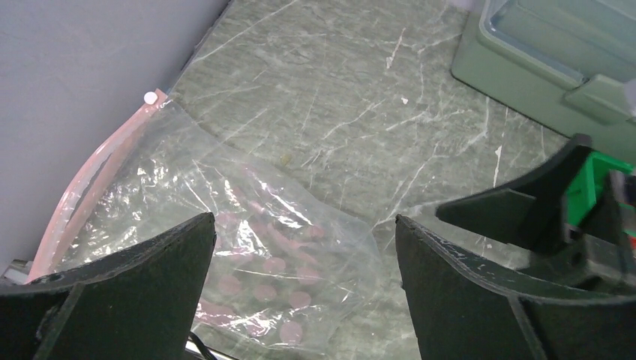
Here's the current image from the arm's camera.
Need depth of the surface at (115, 183) from the camera. I need it in centimetres.
Answer: 40.5
I want to know how far the surface at (100, 289) is from the camera. I need it in centimetres.
Answer: 7.1
Looking at this photo, what's the depth of the surface at (145, 245) (centimetres)?
Answer: 10.3
How far from the camera would you say the surface at (577, 16) is (centimetres)?
Answer: 41.5
What is the Euclidean distance between the surface at (100, 289) and the surface at (115, 183) (centimetres)?
Answer: 39.4
What's the camera's distance to the surface at (556, 220) (centimetres)?
Answer: 23.3
What's the distance from my viewpoint to the surface at (587, 90) (centimetres)?
Answer: 45.5
More than 80 centimeters between the camera and the surface at (268, 103)? True or false?
Answer: False
